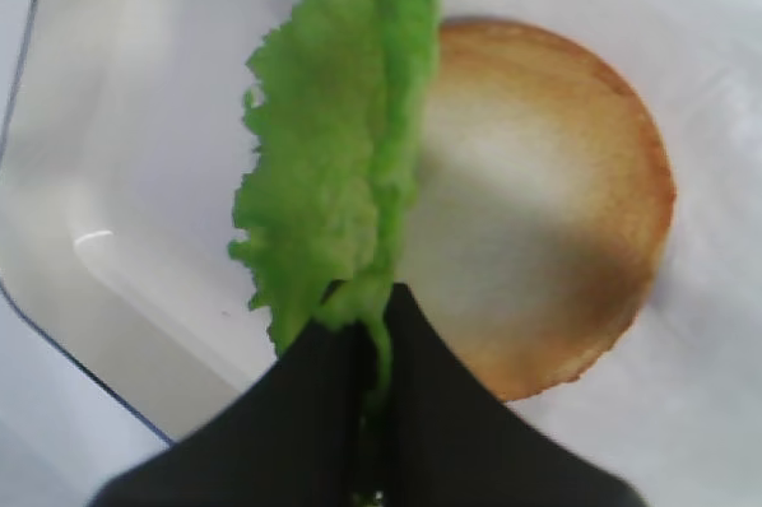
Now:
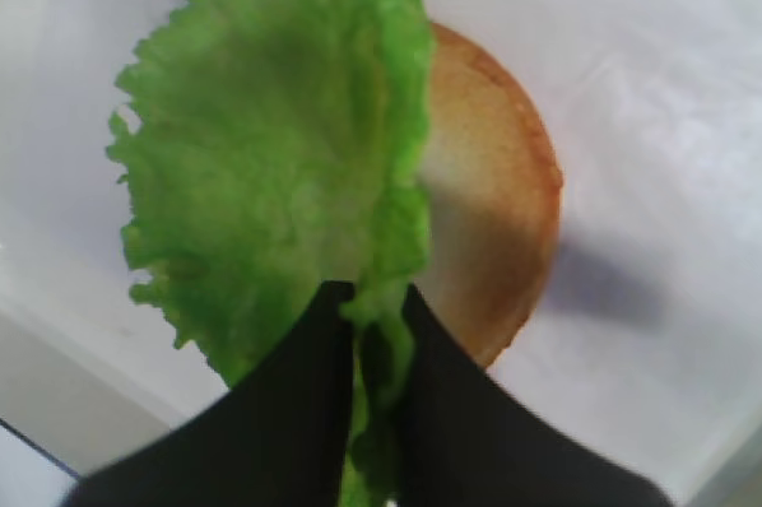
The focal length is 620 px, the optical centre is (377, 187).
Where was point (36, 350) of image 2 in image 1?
[140, 327]
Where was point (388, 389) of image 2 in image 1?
on the gripper
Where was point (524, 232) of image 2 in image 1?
[635, 238]
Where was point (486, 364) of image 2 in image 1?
[585, 367]
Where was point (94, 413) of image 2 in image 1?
[191, 390]
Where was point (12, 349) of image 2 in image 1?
[119, 324]
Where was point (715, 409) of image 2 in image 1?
out of view
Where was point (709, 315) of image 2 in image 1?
out of view
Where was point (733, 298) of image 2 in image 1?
out of view
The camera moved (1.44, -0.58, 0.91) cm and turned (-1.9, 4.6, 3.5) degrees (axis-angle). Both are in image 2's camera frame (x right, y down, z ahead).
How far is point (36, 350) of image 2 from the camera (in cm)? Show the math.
Match in image 1: (140, 327)
Lens distortion: small
With the camera's turn undone = (140, 327) rotated by (1.9, -4.6, -3.5) degrees = (92, 326)
Disparity in x = 92 - 36 = 56 px
Pixels from centre = 92 - 377 = -285 px
Depth = (focal length * move right - pixels from centre * move ahead) / disparity = (620 * 1.44 - (-285) * 0.91) / 56 = (892.8 - (-259.35)) / 56 = 1152.15 / 56 = 20.6 cm
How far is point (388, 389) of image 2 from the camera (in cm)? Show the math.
Match in image 1: it moves with the camera, so can't triangulate
Estimated depth ≈ 10.0 cm
